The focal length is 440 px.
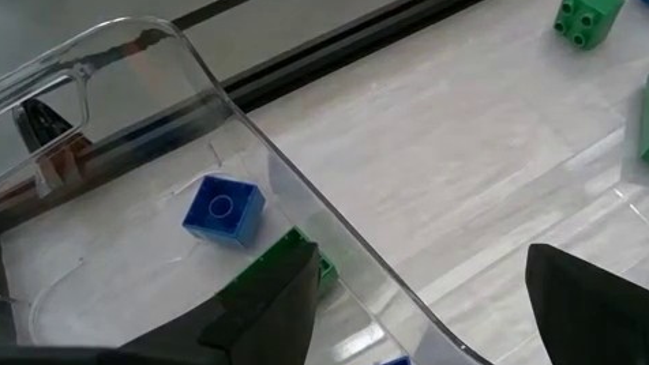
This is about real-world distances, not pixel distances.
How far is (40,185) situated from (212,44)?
4.760 feet

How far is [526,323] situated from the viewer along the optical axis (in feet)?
0.701

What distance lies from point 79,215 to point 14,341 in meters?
0.077

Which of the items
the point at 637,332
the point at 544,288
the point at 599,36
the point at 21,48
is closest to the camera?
the point at 637,332

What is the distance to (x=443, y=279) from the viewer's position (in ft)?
0.760

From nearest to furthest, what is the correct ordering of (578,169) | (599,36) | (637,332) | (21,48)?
(637,332)
(578,169)
(599,36)
(21,48)

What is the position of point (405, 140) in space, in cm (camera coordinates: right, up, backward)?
(5.2, 2.6, -27.7)

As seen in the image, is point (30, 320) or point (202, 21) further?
point (202, 21)

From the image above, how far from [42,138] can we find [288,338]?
26.5 cm

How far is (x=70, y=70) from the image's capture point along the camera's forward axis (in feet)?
0.696

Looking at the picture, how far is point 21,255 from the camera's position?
0.287m

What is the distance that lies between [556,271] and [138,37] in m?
0.207

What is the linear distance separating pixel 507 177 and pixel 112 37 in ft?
0.712

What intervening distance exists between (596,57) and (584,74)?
0.057ft

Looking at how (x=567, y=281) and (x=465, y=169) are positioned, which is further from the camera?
(x=465, y=169)

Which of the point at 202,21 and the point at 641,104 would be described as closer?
the point at 641,104

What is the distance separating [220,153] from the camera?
0.298m

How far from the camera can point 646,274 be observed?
0.212 meters

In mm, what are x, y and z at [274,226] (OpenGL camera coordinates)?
(-29, -26, -266)

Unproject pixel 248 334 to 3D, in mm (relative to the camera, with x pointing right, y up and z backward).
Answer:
(-11, -23, -68)

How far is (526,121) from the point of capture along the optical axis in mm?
267

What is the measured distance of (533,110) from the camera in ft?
0.886

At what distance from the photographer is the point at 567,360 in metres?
0.081
